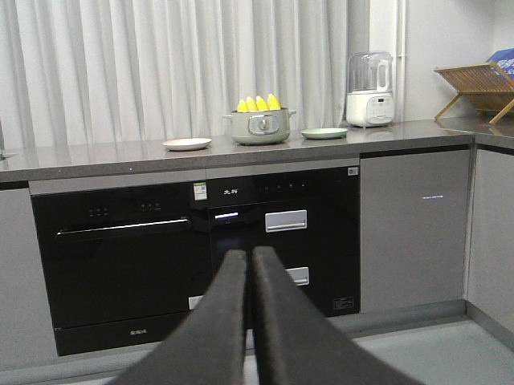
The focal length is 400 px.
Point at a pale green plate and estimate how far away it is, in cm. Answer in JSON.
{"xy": [323, 133], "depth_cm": 164.1}
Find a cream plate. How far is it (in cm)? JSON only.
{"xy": [186, 144], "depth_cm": 154.3}
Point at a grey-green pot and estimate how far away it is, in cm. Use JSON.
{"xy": [261, 125], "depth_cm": 150.8}
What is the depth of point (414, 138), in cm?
151.1
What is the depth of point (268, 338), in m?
0.079
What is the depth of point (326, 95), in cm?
204.8
